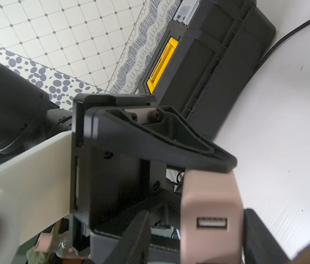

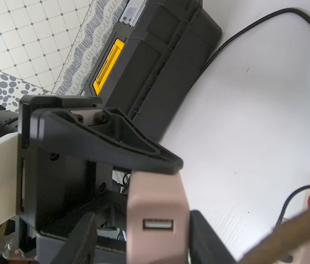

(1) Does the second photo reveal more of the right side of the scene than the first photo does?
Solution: yes
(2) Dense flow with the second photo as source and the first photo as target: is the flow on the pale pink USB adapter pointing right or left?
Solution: right
